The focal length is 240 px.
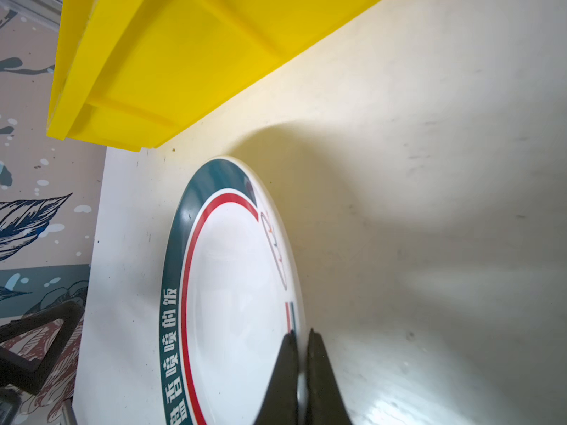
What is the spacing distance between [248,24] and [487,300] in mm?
171

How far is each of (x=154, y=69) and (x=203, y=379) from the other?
0.216 meters

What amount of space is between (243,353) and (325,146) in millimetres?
132

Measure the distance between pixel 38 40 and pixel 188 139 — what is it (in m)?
0.492

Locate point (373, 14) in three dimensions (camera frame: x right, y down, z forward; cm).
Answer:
(4.9, -10.0, 12.4)

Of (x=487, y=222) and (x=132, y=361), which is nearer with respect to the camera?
(x=487, y=222)

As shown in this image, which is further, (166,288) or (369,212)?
(166,288)

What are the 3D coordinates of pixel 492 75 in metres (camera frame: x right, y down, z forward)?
(0.082, -0.050, 0.086)

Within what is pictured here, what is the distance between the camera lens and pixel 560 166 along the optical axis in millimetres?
72

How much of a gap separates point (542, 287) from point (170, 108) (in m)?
0.269

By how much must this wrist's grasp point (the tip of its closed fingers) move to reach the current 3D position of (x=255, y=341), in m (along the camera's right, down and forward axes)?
(-0.023, 0.024, 0.053)

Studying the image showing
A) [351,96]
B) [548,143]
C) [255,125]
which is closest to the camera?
[548,143]

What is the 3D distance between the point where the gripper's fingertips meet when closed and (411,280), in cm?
5.5

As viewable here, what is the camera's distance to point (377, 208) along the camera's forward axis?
0.374 feet

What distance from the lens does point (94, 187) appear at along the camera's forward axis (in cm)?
56.7

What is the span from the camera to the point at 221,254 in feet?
0.611

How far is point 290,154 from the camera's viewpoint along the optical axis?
15.7 cm

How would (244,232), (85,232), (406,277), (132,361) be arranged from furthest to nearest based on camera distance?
(85,232) > (132,361) > (244,232) > (406,277)

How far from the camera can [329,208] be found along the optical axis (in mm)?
132

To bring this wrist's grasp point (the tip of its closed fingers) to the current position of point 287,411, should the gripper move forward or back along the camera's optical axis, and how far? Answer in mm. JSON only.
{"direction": "back", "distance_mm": 34}

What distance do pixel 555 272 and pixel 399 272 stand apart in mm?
51

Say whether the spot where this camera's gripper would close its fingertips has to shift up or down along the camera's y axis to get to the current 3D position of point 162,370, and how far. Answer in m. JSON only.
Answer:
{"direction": "down", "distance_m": 0.076}

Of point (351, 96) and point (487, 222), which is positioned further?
point (351, 96)

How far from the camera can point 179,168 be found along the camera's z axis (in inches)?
10.77

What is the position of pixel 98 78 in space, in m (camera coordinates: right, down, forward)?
(-0.131, -0.090, 0.181)

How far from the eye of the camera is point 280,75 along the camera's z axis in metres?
0.172

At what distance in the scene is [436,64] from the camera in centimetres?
10.0
